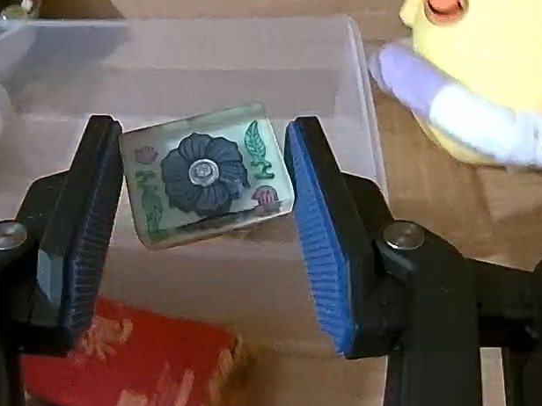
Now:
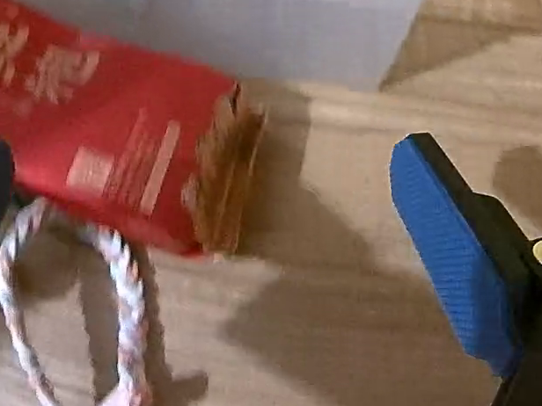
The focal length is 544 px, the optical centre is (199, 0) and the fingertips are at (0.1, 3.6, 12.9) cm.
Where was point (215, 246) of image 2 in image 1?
out of view
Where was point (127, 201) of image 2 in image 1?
out of view
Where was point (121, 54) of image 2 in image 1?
[149, 322]
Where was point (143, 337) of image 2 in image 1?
out of view
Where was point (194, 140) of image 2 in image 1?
[205, 379]
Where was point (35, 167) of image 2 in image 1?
[90, 401]
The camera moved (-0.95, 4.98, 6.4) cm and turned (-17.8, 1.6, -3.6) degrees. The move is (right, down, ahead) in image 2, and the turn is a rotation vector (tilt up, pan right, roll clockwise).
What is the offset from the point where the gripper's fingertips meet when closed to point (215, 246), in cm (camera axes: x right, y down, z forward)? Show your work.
Same point in image 1: out of view, so can't triangulate
Depth ~ 14.2 cm
Right of the camera ~ 0.4 cm
Down from the camera ~ 6.9 cm
Offset = (right, down, depth) - fingertips = (0.4, 6.9, 14.2) - (0.1, 3.6, 12.9) = (0.3, 3.3, 1.3) cm
Between the fingers? no
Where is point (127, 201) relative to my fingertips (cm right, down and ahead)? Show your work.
Same point in image 1: out of view, so can't triangulate
Depth ~ 13.7 cm
Right of the camera ~ -1.9 cm
Down from the camera ~ 5.4 cm
Offset = (right, down, depth) - fingertips = (-1.9, 5.4, 13.7) - (0.1, 3.6, 12.9) = (-2.0, 1.8, 0.8) cm
Between the fingers? no
